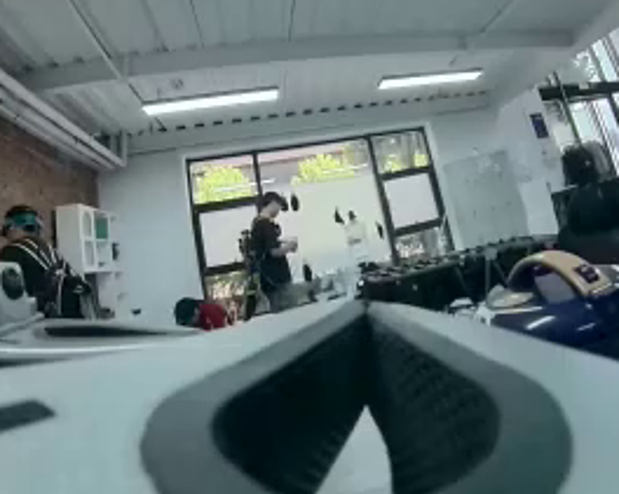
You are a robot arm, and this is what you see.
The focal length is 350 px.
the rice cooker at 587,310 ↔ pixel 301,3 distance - 2.58 metres.
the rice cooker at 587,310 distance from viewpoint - 0.35 metres.
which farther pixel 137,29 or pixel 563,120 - Pixel 563,120.
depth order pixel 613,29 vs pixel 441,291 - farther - Pixel 613,29.
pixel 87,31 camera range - 1.91 metres.
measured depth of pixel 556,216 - 4.44 metres.
